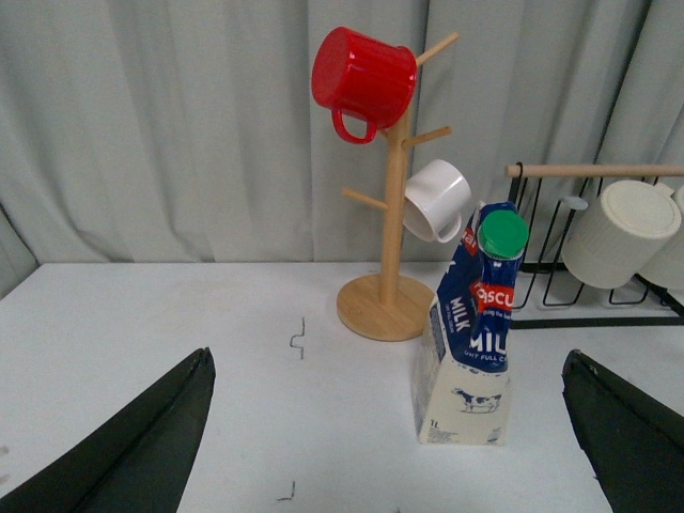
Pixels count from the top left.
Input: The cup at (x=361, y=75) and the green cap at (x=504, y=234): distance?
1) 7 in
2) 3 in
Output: 1
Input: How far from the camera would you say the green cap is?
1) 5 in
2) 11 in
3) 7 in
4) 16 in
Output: 2
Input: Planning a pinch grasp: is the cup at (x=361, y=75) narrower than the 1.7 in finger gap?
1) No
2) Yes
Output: 1
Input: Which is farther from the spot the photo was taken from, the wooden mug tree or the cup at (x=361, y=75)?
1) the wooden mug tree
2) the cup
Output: 1
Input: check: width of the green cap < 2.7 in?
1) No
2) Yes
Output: 2
